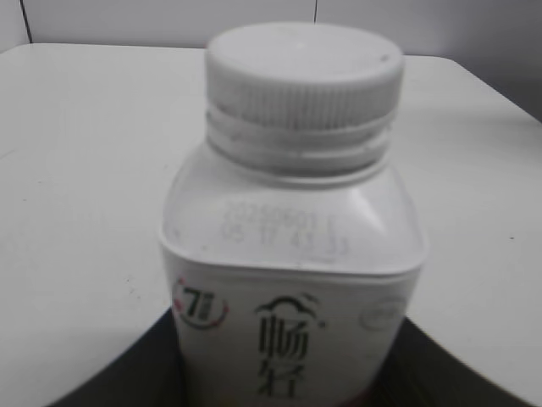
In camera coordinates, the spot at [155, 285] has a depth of 7.8 inches.
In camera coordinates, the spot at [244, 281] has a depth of 2.8 inches.
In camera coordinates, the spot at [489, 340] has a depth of 6.9 inches.
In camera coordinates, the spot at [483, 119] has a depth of 15.1 inches.
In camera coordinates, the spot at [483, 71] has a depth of 22.2 inches.
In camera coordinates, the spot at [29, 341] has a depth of 6.6 inches.
